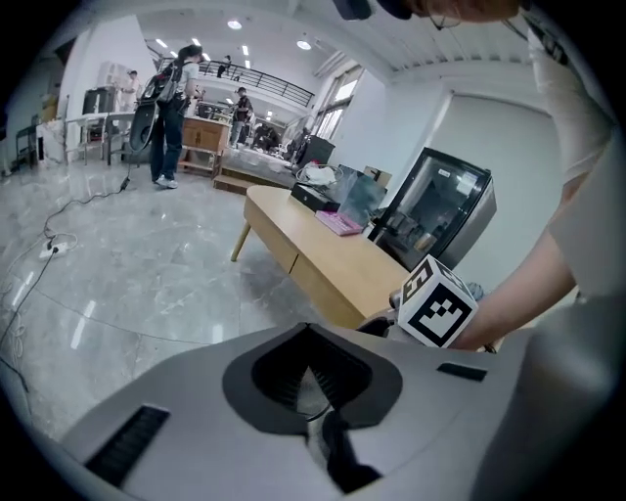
**Let me check the distance from the long table @ (332, 259) to the surface at (260, 124). (in feet) A rough figure will do. Answer 'N/A' if you can't see it.**
23

